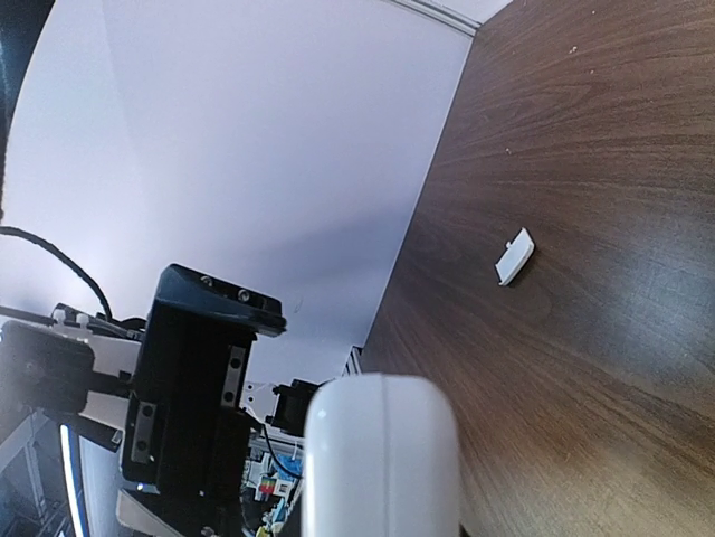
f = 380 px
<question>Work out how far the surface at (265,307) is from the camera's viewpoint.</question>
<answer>Depth: 18.2 cm.</answer>
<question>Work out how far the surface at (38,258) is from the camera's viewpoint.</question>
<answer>Depth: 64.1 cm.</answer>
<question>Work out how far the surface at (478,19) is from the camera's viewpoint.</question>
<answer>Depth: 63.4 cm.</answer>
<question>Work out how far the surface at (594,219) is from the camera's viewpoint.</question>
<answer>Depth: 24.3 cm.</answer>
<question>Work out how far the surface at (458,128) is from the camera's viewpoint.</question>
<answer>Depth: 58.5 cm.</answer>
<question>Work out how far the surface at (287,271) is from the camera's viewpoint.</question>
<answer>Depth: 73.6 cm.</answer>
